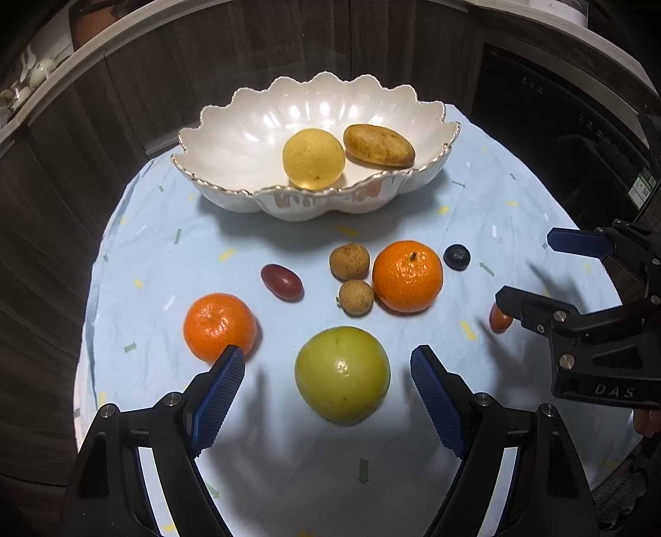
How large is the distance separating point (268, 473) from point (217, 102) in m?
0.703

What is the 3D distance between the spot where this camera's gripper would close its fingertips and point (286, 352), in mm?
36

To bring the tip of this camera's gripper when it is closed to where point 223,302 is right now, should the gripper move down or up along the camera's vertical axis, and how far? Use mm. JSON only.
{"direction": "up", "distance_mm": 22}

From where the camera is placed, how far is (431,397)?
0.289 ft

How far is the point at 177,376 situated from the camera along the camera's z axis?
143mm

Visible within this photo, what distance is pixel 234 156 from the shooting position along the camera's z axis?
25.4 cm

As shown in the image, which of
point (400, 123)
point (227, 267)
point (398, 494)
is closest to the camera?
point (398, 494)

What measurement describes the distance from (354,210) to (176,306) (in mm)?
154

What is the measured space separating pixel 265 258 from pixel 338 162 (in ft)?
0.320

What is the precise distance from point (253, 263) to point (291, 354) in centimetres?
7.8

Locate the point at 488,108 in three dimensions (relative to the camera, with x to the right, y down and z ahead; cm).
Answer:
(48.0, -51.4, 51.0)

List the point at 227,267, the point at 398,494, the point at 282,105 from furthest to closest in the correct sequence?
the point at 282,105
the point at 227,267
the point at 398,494

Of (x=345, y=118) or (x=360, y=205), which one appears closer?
(x=360, y=205)

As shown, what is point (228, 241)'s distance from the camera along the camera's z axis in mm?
203

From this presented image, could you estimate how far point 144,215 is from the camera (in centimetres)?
23.1

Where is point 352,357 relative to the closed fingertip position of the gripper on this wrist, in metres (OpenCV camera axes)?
(0.012, 0.000, -0.019)

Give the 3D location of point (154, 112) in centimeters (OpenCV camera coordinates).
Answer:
(-43.5, -42.6, 42.0)

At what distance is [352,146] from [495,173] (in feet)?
0.602

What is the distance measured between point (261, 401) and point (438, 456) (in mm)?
112

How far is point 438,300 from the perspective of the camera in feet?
0.549

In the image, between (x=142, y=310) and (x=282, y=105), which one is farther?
(x=282, y=105)

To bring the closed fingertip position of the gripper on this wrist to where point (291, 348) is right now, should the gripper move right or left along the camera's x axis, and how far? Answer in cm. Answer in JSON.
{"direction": "left", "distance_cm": 2.2}

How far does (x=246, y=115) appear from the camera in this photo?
26.9 cm

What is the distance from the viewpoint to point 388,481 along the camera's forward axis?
0.107m

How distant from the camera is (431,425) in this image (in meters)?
0.123

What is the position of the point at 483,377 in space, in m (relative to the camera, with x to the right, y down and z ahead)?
(0.103, 0.063, 0.135)

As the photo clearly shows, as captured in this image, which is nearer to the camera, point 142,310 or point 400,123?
point 142,310
